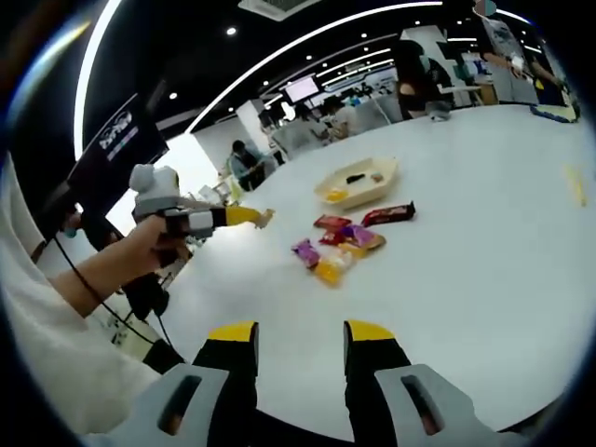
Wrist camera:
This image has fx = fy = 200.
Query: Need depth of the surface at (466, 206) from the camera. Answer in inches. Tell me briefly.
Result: The distance between the lens and the surface at (466, 206) is 8.9 in.
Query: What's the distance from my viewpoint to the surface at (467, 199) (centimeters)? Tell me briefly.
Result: In this image, the depth of the surface at (467, 199) is roughly 23.3 cm.
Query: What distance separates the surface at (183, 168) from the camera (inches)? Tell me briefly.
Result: The surface at (183, 168) is at a depth of 159.0 in.
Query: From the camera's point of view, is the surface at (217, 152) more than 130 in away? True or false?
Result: True
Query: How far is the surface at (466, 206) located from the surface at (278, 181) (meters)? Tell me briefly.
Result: The distance of the surface at (466, 206) from the surface at (278, 181) is about 0.808 m.
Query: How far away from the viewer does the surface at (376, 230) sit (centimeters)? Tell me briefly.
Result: The estimated depth of the surface at (376, 230) from the camera is 30.0 cm.
